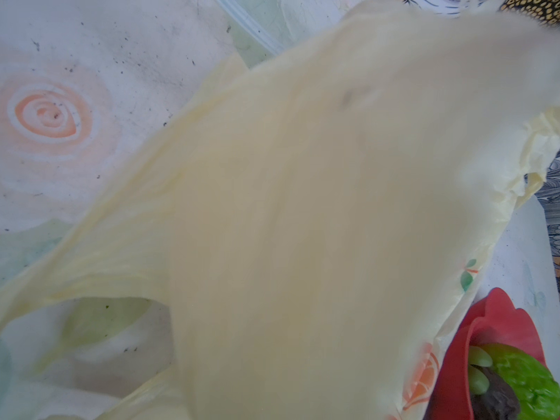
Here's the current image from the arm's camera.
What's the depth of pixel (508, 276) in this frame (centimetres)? around 46.4 cm
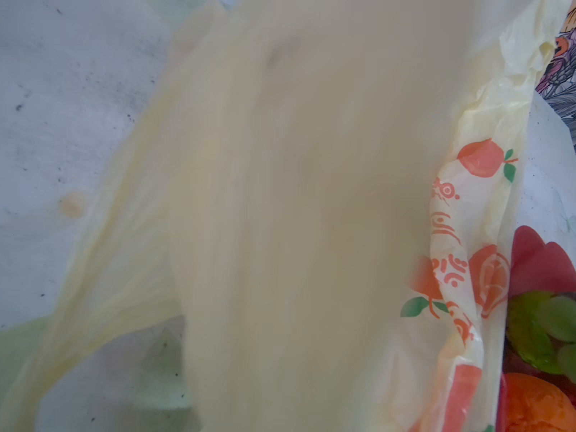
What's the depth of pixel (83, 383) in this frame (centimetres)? around 10.9 cm
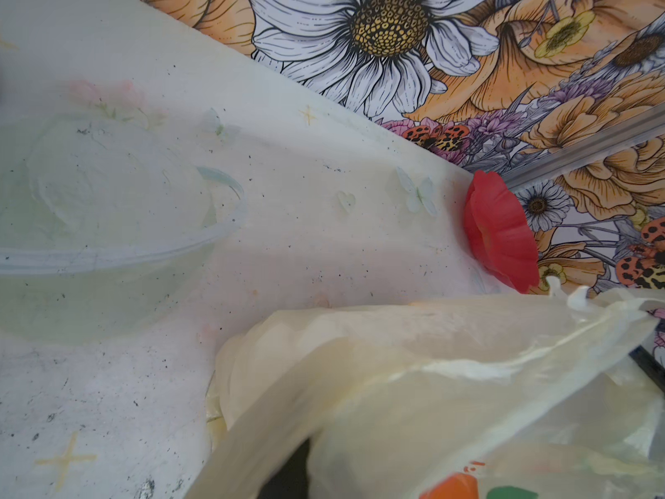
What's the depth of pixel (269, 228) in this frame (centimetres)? around 33.0 cm
